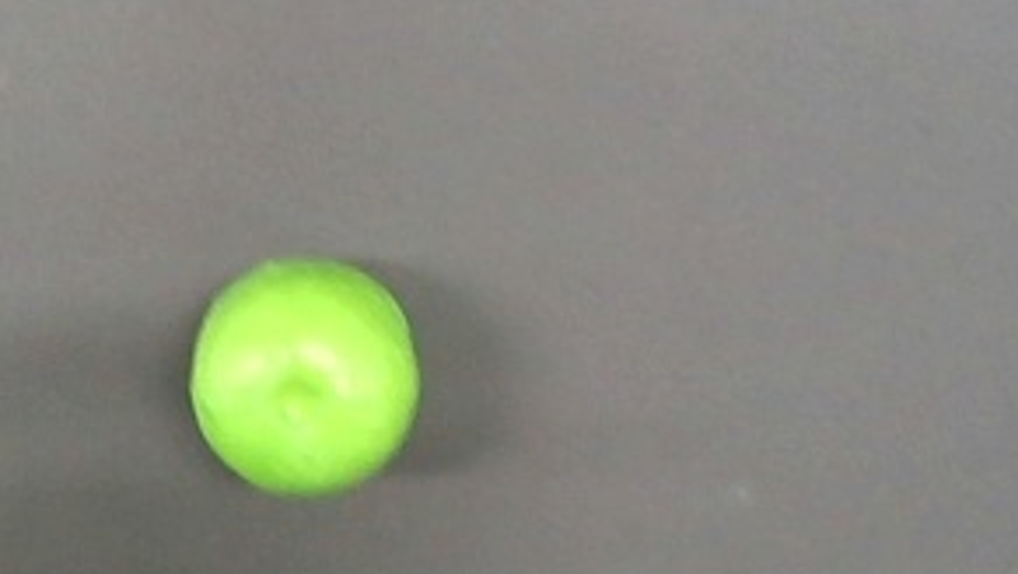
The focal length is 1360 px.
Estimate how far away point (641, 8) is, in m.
0.468
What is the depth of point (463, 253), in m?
0.486
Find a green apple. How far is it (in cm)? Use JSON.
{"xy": [309, 379], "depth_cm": 42.8}
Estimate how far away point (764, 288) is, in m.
0.483
